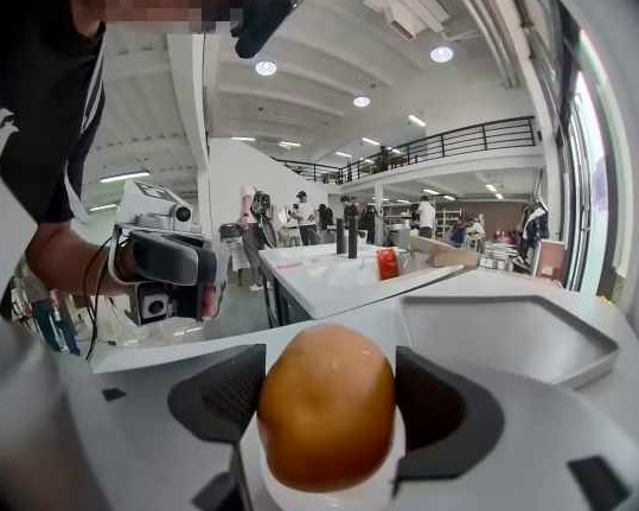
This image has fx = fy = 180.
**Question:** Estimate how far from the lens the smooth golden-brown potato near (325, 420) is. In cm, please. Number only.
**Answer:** 5.5

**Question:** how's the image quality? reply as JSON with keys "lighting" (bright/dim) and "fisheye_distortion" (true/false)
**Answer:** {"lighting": "bright", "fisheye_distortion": true}

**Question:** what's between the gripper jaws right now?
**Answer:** A smooth, rounded golden-brown object.

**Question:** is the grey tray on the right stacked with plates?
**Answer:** No, it's empty.

